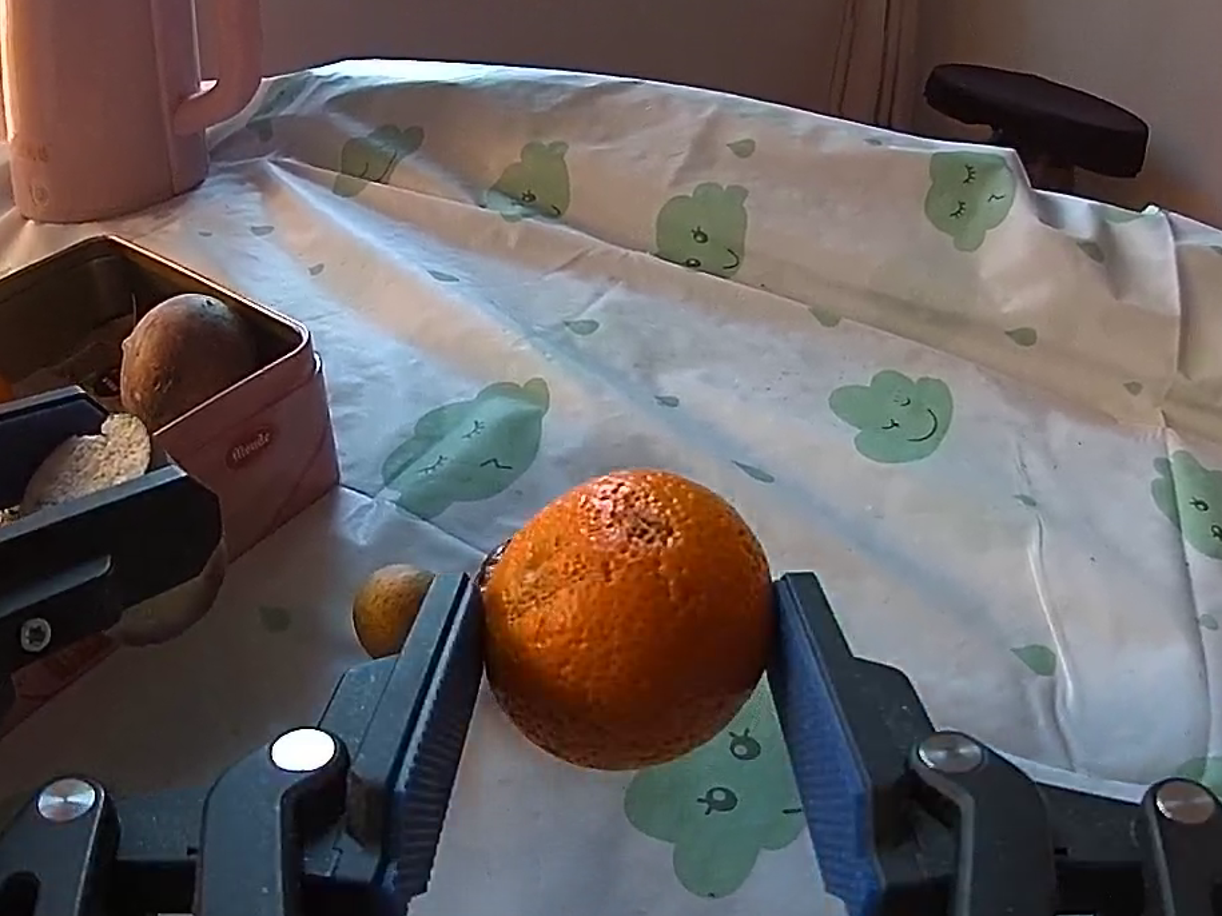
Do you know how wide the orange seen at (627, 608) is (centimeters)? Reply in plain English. Around 4.3 cm, I'd say.
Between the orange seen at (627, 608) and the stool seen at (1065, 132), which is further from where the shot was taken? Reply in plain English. The stool is farther.
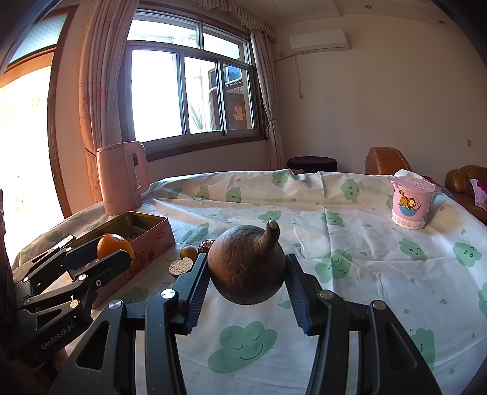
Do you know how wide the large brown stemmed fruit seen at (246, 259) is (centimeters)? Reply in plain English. Around 4.3 cm, I'd say.
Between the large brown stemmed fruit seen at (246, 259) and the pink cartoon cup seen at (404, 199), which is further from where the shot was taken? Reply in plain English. The pink cartoon cup is farther.
